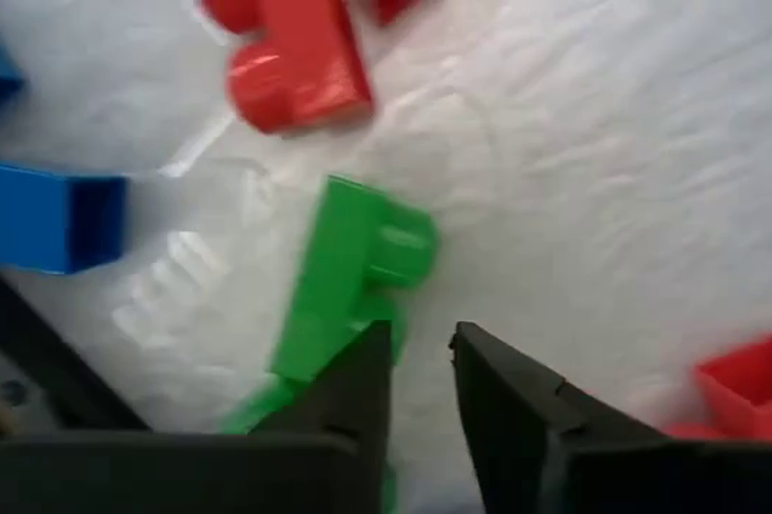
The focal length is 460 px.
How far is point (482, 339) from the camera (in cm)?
9.2
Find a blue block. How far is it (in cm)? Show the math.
Position in the image: (36, 220)
Opposite edges: (8, 263), (19, 169)
Size in the image = √((19 − 8)² + (263 − 169)²) = 95 px
Actual size ≈ 3.2 cm
Depth = focal length × actual size ÷ size in the image = 460 × 3.2 ÷ 95 = 15.5 cm
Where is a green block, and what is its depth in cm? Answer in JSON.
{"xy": [372, 244], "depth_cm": 13.7}
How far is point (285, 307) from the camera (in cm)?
17.8
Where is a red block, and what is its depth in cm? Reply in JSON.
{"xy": [759, 380], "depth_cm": 15.7}
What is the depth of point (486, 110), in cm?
15.5
